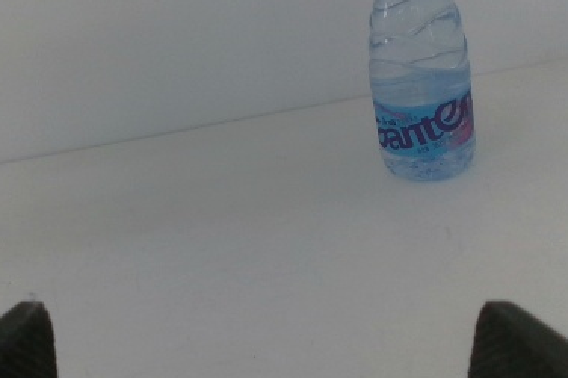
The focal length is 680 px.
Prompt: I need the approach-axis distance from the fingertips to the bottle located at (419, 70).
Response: ~0.332 metres

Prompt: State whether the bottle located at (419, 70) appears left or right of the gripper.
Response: right

